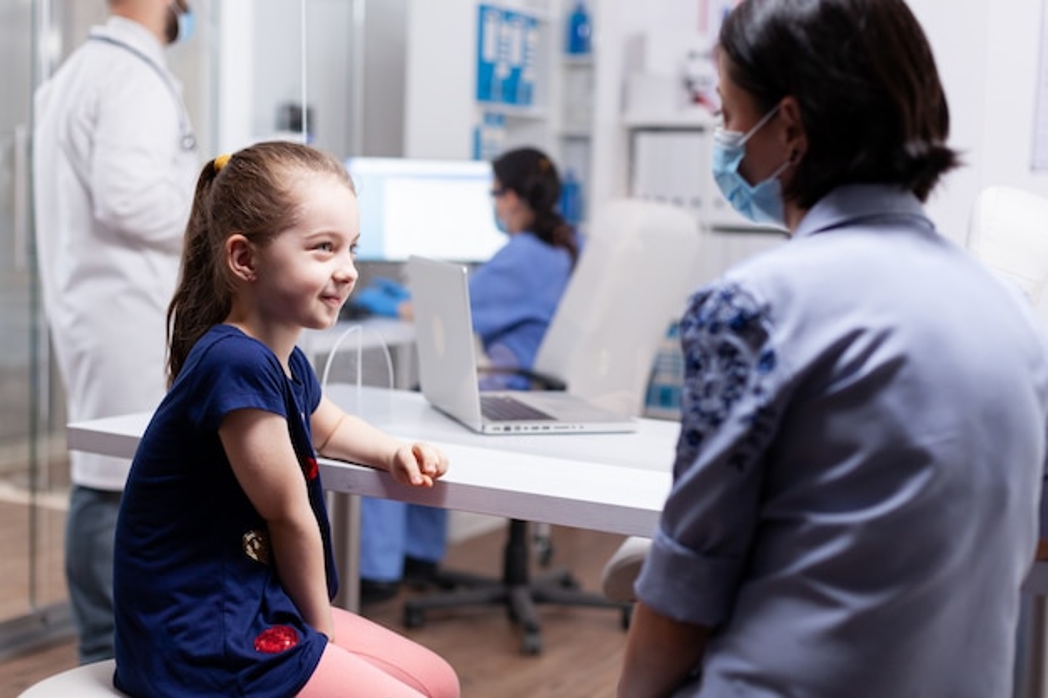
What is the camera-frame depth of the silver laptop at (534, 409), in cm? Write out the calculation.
Edges: (412, 257), (607, 433)
Actual size across the line of sight ~ 39.7 cm
Size in pixels = sqrt((607 - 412)**2 + (433 - 257)**2) = 263 px
Focal length ~ 1380 px
Distance from the camera = focal length * actual size / size in pixels = 1380 * 39.7 / 263 = 208.3 cm
